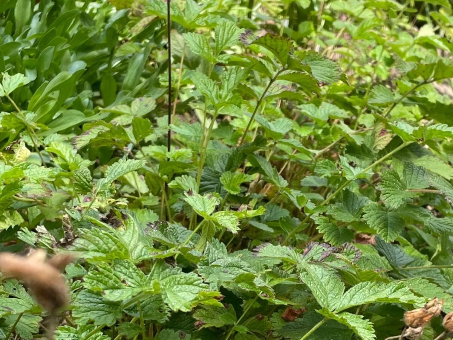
Measured point to point, the dried brown seed pod @ (423, 314) and the spot at (445, 111) are 26.6 cm apart.
In this image, the depth of the dried brown seed pod @ (423, 314) is roughly 37.3 cm.
The distance from the camera to the spot at (109, 312) comes out to 40.7 cm.
The depth of the spot at (445, 111) is 60.1 cm.
Of the spot at (210, 178) and the spot at (206, 337), the more remote from the camera is the spot at (210, 178).
As the crow flies, the spot at (109, 312) to the spot at (210, 178) is 19.2 cm.
